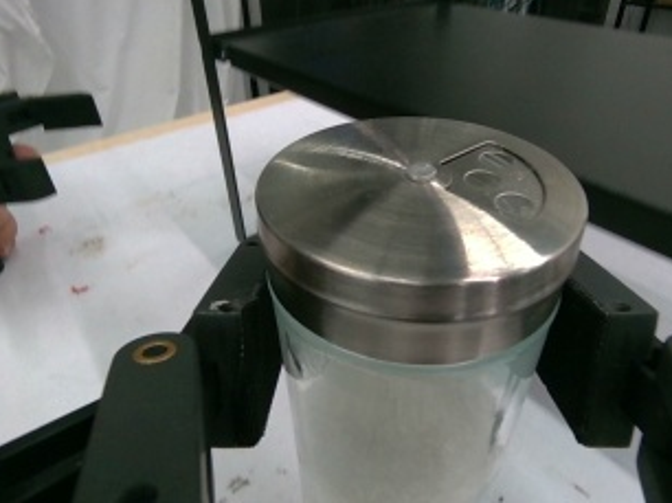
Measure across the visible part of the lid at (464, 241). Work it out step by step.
True span ≈ 4.3 cm
Opposite edges: (262, 241), (578, 241)
Span in pixels = 578 − 262 = 316 px
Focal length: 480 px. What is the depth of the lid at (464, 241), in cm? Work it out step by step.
Distance = focal length × true span ÷ span in pixels = 480 × 4.3 ÷ 316 = 6.5 cm
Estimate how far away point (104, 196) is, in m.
0.425
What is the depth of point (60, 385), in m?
0.259
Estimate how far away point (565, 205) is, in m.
0.069
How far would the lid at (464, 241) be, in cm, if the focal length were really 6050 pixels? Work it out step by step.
Distance = focal length × true span ÷ span in pixels = 6050 × 4.3 ÷ 316 = 82.3 cm
